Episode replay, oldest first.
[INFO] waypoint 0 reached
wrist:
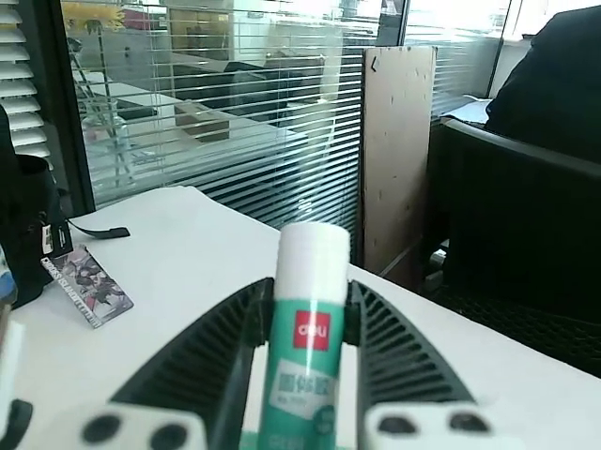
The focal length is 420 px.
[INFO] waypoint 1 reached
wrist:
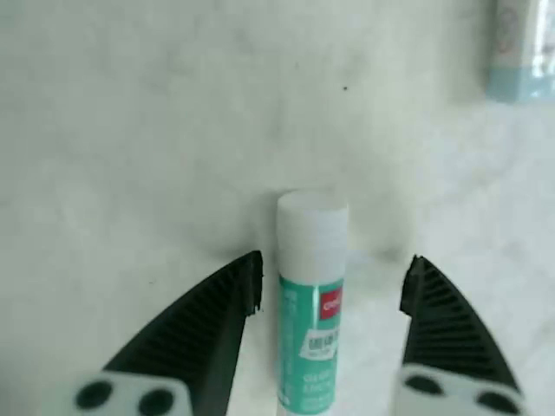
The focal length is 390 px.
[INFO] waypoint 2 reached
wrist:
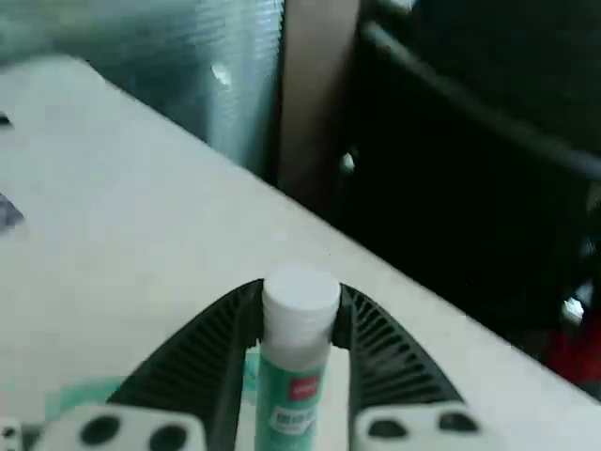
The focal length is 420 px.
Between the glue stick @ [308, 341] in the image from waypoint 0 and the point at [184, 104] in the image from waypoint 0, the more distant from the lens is the point at [184, 104] in the image from waypoint 0.
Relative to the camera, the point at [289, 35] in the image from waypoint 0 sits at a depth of 978 millimeters.
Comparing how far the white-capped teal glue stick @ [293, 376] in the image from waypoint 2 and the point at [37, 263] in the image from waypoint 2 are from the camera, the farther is the point at [37, 263] in the image from waypoint 2.
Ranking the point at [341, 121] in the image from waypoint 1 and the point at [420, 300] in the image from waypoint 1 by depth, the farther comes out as the point at [341, 121] in the image from waypoint 1.
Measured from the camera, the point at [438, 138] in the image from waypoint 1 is 137 millimeters away.
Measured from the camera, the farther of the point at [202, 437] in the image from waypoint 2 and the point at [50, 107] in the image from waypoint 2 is the point at [50, 107] in the image from waypoint 2.
